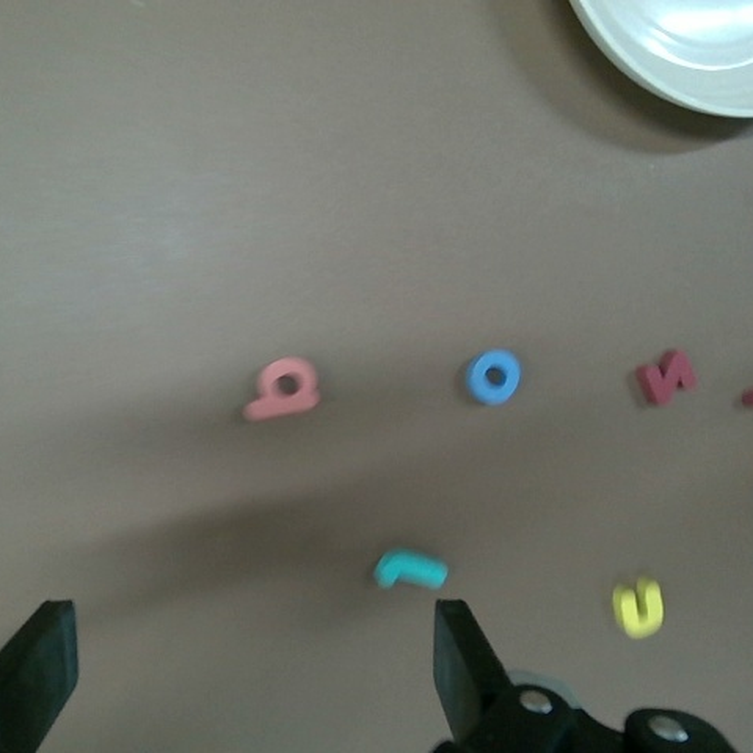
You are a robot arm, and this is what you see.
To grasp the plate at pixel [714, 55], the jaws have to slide right.
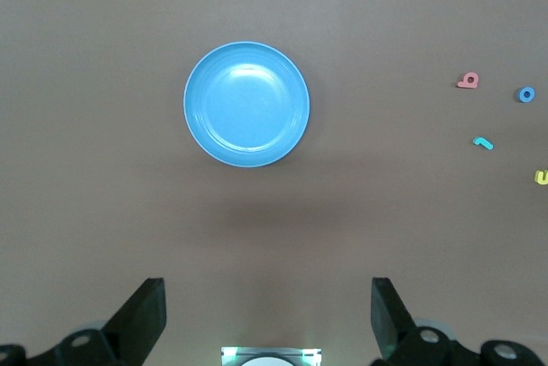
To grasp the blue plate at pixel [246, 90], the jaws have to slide left.
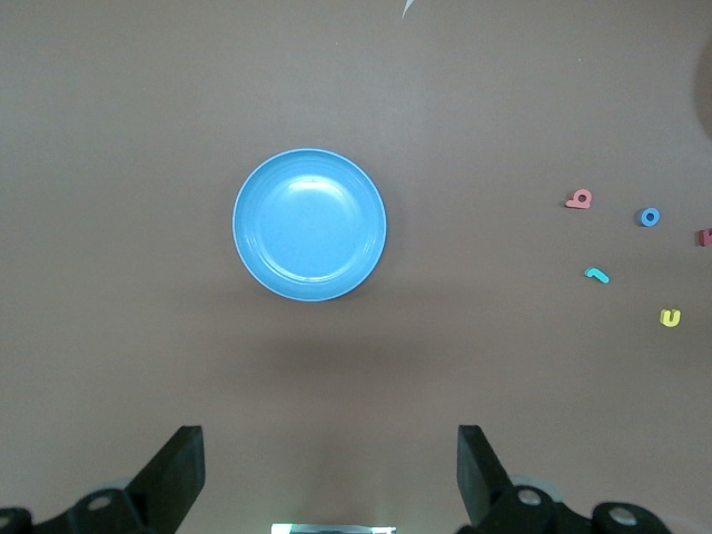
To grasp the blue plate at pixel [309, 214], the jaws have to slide left.
